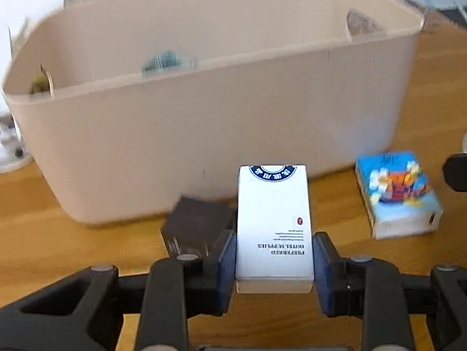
Hey, can you tell me if the small white box at (273, 205) is wider than 0.5 inches?
Yes.
Measured from the camera's view, what's the offset of the beige plastic tub at (282, 86) from the small white box at (273, 205) in left/right, up/down and forward/back?
Right 0.2 inches, then up 2.3 inches, then forward 2.7 inches.
